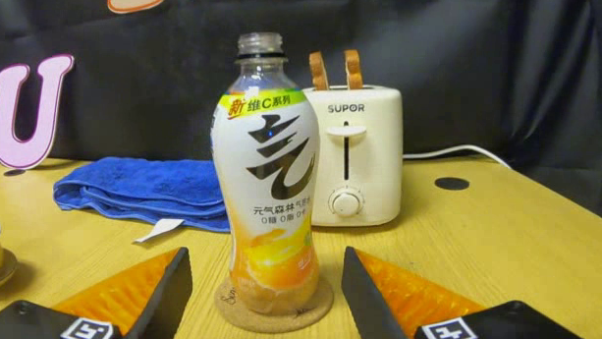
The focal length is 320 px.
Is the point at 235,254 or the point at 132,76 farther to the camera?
the point at 132,76

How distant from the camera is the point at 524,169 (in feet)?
1.812

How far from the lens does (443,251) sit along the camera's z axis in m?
0.281

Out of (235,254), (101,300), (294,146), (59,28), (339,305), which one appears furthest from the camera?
(59,28)

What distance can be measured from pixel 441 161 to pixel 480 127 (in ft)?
0.349

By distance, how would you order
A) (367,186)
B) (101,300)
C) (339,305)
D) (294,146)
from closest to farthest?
1. (101,300)
2. (294,146)
3. (339,305)
4. (367,186)

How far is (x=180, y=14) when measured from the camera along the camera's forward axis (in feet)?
1.547

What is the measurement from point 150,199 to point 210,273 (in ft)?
0.541

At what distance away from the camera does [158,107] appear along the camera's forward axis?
0.551 meters

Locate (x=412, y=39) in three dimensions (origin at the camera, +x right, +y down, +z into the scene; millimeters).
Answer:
(199, -243, 475)

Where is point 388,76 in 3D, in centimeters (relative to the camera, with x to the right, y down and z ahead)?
(15.3, -17.6, 50.5)

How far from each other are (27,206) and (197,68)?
0.409 m

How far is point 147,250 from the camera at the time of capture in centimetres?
29.1

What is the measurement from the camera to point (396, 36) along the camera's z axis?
1.568 ft

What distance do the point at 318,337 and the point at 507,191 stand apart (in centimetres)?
36.1

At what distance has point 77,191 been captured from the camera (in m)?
0.374

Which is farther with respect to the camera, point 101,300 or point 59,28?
point 59,28

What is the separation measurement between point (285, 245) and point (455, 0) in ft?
1.755

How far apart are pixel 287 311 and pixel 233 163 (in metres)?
0.132

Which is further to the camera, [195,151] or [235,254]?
[195,151]

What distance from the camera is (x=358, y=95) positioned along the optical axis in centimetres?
29.4

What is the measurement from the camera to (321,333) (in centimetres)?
19.4

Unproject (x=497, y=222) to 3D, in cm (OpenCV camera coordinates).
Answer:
(22.9, 8.0, 31.6)
